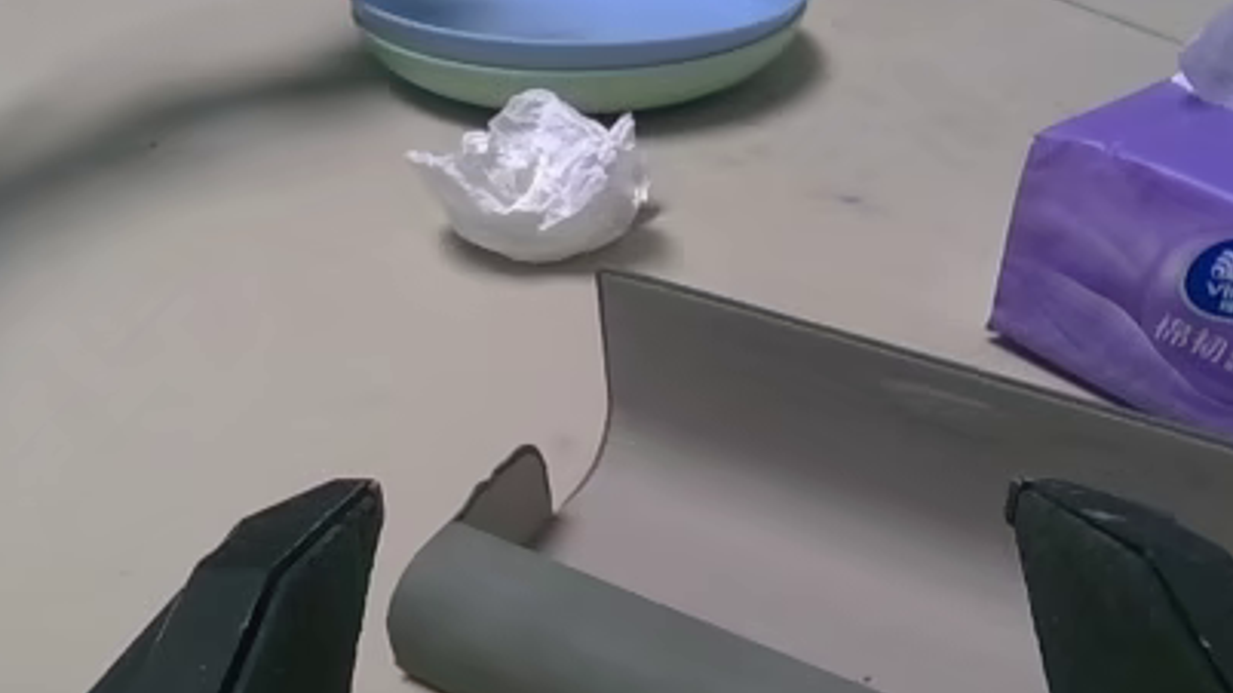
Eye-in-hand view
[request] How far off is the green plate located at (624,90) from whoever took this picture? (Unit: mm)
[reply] 436 mm.
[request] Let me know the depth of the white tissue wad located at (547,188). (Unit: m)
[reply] I'd estimate 0.356 m.
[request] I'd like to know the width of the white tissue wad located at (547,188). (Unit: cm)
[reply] It's about 6.2 cm across.
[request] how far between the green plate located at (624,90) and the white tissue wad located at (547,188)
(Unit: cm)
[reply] 9.9 cm
